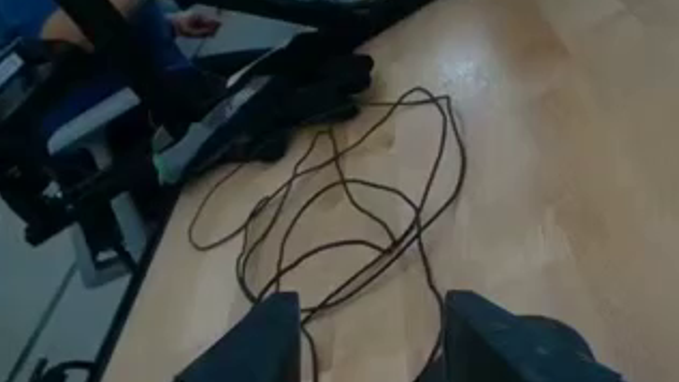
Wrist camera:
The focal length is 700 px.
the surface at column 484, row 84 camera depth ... 49.0cm
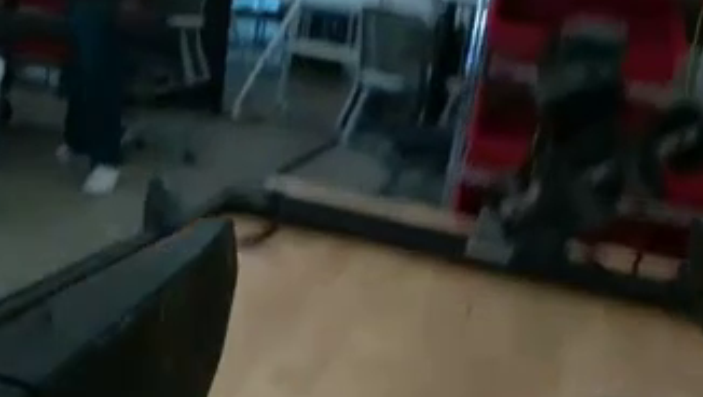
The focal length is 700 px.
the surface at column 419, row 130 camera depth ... 333.7cm
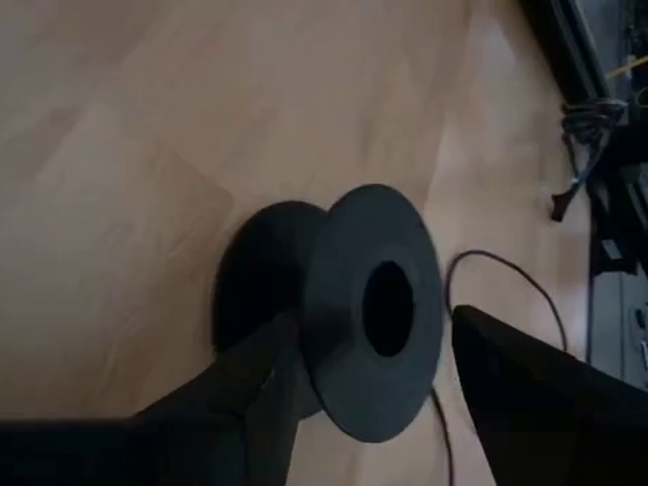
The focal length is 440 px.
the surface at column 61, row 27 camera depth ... 10.2cm
